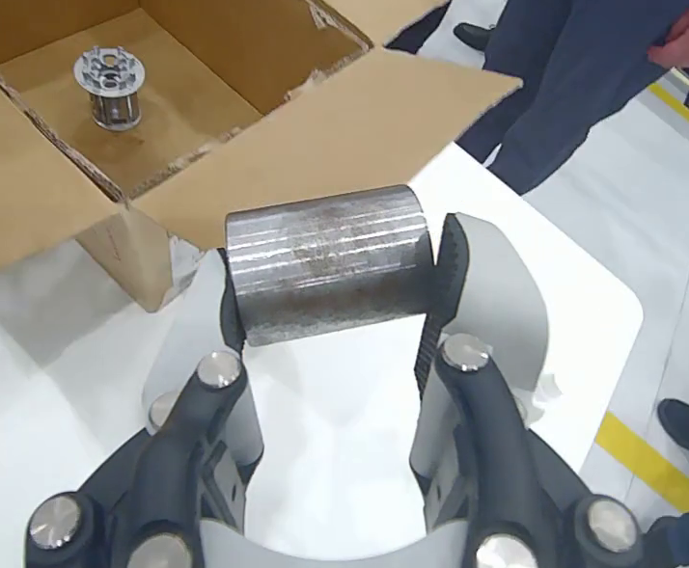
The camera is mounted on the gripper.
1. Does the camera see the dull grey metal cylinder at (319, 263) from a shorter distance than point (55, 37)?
yes
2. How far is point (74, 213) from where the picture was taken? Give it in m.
0.223 meters
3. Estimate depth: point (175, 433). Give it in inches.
3.1 inches
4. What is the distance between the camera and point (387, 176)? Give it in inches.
8.8 inches
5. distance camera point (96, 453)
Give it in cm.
34.2 centimeters
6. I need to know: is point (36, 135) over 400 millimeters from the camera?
no
